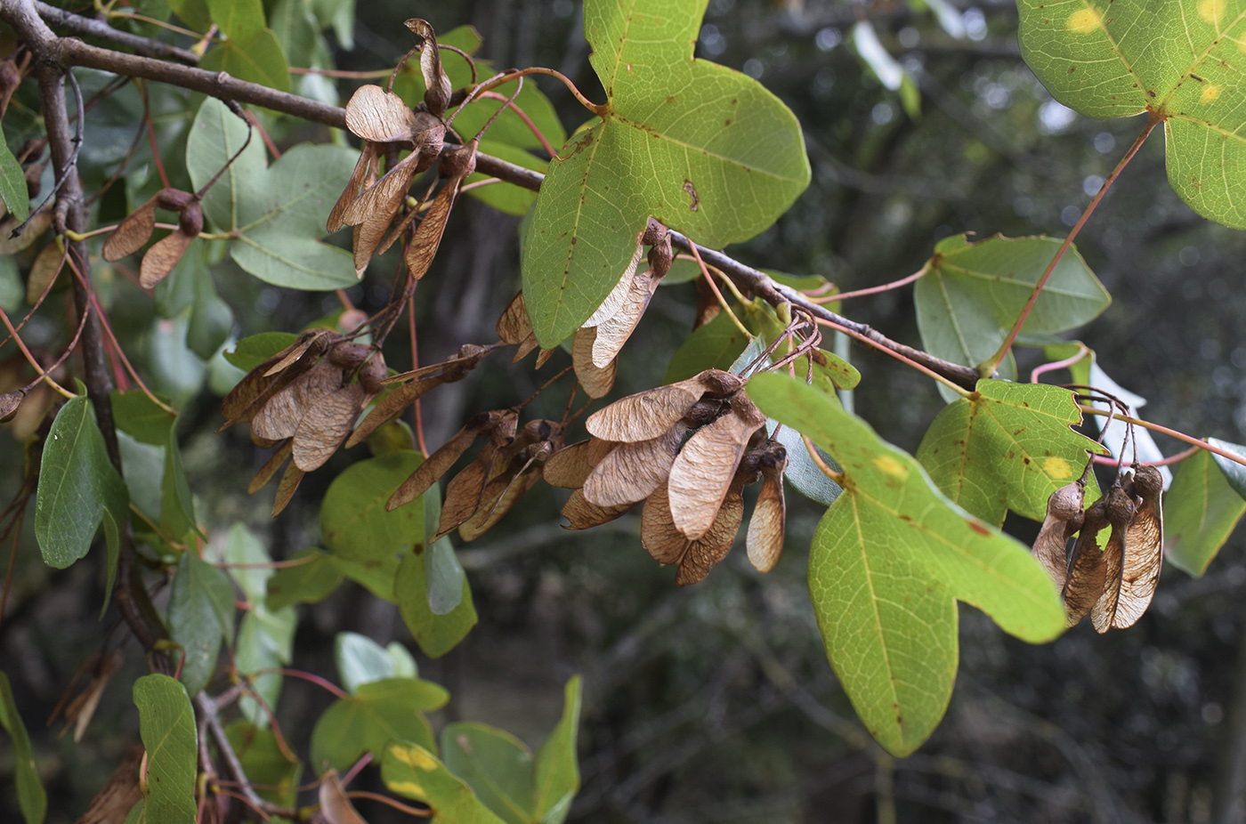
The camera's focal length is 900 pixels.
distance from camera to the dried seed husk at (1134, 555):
127 mm
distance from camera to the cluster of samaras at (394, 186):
120 mm
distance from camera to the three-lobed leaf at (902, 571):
117 mm
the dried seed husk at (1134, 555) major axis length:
23 mm
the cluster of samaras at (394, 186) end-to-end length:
35 mm
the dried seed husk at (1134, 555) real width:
8 mm
